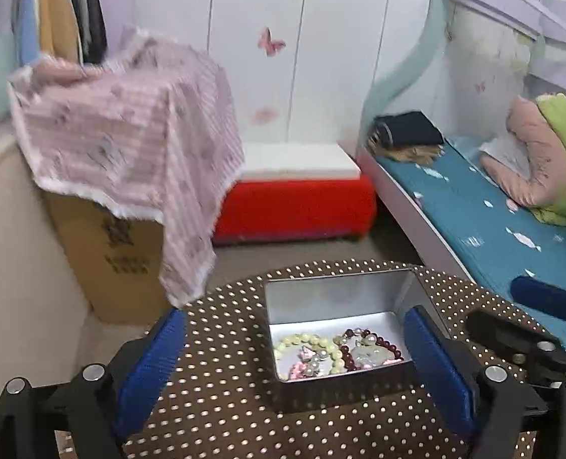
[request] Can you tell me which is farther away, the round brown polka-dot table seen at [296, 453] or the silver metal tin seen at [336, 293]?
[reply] The silver metal tin is the more distant one.
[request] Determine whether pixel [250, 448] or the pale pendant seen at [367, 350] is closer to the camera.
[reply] Pixel [250, 448] is nearer.
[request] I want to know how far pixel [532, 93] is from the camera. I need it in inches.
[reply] Somewhere near 55.2 inches.
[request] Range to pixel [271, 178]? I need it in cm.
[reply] Its depth is about 128.0 centimeters.
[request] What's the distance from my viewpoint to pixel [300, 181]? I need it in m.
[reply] That's 1.292 meters.
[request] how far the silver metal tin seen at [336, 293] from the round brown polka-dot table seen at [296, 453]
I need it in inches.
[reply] Somewhere around 5.8 inches.
